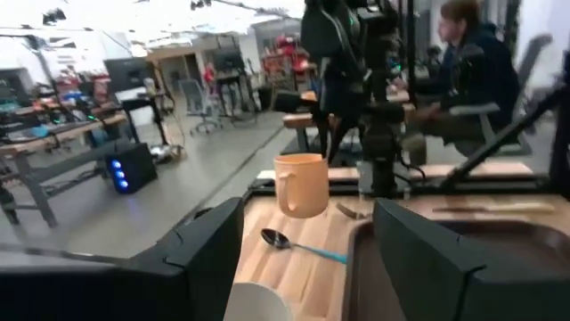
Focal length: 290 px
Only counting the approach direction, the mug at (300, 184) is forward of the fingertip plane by 29 cm.
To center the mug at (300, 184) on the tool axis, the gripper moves 1 cm to the right and 12 cm down.
